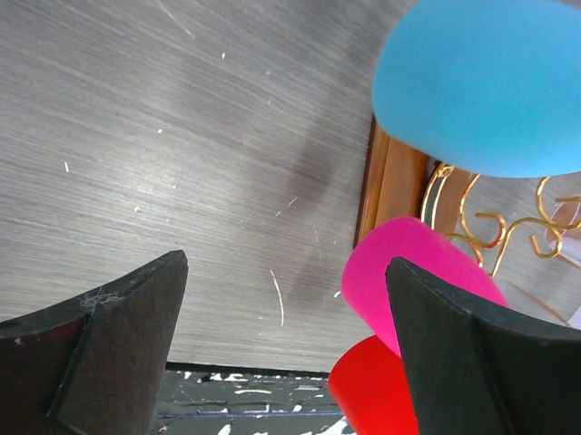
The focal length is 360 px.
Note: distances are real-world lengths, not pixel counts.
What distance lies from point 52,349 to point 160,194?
233 millimetres

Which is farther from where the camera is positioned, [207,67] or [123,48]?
[207,67]

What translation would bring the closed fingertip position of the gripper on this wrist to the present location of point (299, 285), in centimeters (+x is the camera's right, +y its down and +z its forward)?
(1.1, 5.4, 23.3)

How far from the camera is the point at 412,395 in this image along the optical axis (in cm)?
11.9

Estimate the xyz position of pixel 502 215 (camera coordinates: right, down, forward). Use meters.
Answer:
(0.283, -0.005, 0.472)

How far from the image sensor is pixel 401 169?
0.352 meters

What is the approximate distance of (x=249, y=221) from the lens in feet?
1.074

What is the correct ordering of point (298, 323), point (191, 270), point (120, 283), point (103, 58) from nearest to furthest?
1. point (120, 283)
2. point (103, 58)
3. point (191, 270)
4. point (298, 323)

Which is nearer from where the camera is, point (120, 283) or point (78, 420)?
point (78, 420)

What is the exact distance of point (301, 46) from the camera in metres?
0.280

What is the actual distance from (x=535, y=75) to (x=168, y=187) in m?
0.246

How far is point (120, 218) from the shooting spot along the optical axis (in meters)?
0.281

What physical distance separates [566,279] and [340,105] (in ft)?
1.893

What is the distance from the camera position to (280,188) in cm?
32.5

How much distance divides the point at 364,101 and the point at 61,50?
0.234 metres

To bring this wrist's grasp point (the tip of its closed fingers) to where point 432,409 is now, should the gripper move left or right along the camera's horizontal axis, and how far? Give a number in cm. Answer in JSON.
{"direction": "right", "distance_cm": 4.3}

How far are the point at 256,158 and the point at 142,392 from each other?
225mm

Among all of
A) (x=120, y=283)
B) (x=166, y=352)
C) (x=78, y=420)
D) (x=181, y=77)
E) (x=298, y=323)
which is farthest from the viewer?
(x=298, y=323)

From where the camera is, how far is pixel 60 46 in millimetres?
222

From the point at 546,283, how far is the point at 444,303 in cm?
64.3

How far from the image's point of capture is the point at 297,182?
330mm

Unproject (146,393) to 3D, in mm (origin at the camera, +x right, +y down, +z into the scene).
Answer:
(-45, 54, 109)

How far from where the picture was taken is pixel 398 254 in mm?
225

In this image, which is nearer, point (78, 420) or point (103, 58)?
point (78, 420)

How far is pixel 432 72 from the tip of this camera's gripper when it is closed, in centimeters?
10.8

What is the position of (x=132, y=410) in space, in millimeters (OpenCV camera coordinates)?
(-45, 54, 100)

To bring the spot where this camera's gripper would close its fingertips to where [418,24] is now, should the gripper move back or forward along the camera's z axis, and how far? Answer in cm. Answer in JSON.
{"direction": "forward", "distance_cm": 2.3}
